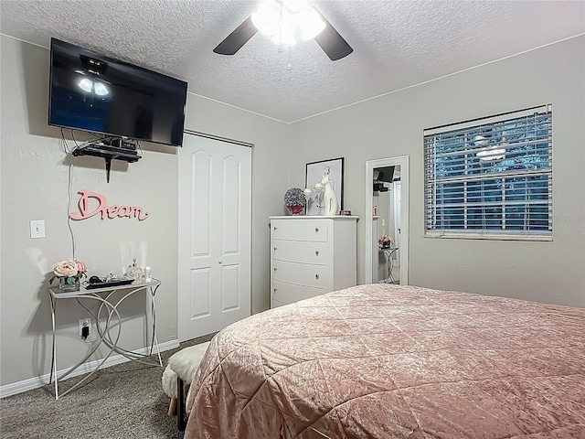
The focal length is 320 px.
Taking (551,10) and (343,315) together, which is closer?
(343,315)

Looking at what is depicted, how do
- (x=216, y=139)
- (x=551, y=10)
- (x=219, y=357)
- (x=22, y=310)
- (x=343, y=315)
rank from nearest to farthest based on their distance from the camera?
1. (x=219, y=357)
2. (x=343, y=315)
3. (x=551, y=10)
4. (x=22, y=310)
5. (x=216, y=139)

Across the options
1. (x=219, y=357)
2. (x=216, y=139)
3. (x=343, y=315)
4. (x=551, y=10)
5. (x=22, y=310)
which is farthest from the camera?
(x=216, y=139)

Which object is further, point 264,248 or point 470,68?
point 264,248

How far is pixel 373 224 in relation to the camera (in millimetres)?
3473

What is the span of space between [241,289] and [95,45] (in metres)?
2.73

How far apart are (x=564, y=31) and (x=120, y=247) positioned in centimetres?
379

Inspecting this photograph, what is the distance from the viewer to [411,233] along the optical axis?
3.15m

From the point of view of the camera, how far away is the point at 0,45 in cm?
230

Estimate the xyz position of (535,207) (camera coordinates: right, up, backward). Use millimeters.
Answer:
(1863, 95, -2492)

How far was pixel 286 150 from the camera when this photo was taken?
4.36m

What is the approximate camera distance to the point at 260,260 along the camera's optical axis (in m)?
4.07

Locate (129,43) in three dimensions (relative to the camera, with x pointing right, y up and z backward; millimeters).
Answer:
(-1222, 1318, -2432)

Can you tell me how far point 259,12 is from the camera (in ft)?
5.60

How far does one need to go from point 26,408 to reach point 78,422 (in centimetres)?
48

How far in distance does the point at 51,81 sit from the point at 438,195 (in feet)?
10.5

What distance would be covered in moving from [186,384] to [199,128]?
2522 millimetres

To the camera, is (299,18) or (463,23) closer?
(299,18)

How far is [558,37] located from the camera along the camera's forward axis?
7.63 feet

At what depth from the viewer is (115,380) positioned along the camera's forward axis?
2492mm

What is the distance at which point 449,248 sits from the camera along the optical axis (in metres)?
2.92

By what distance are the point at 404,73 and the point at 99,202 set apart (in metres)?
2.88

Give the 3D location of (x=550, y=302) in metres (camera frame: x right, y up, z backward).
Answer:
(1.91, -0.61, -2.40)
